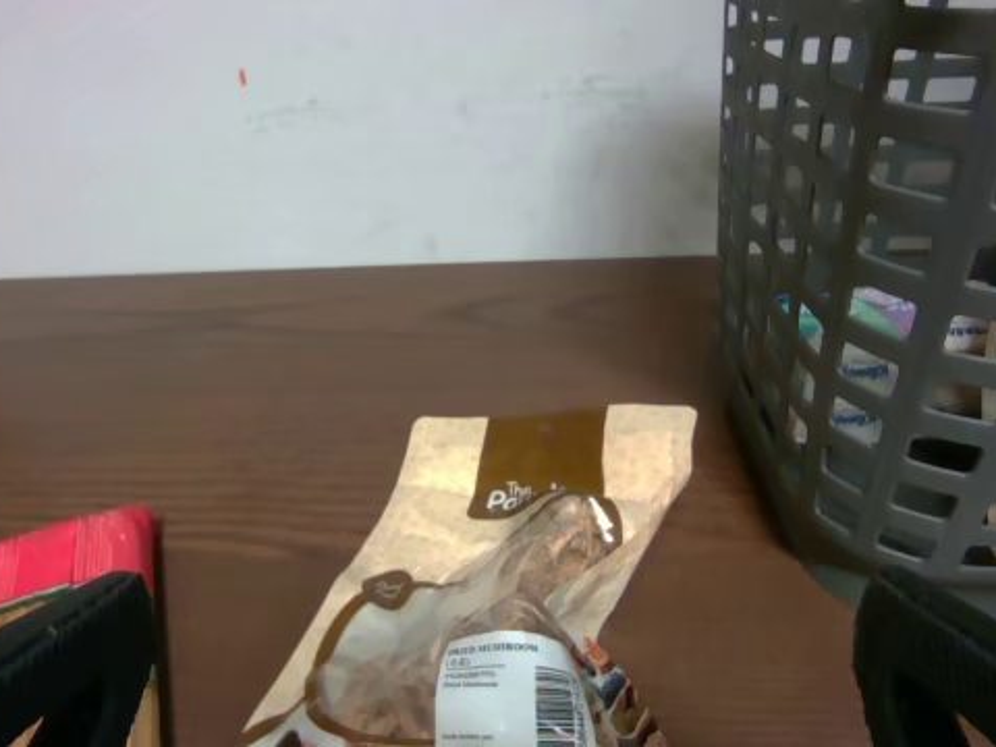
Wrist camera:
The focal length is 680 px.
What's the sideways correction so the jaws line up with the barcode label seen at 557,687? 2.7 centimeters to the right.
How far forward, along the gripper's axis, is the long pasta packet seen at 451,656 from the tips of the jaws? 8.8 centimeters.
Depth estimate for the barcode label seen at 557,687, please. 20.8 centimeters.
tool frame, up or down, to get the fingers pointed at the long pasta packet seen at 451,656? Down.
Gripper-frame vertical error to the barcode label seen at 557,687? 10.6 centimeters down.
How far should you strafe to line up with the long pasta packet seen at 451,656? 0.6 centimeters to the left.
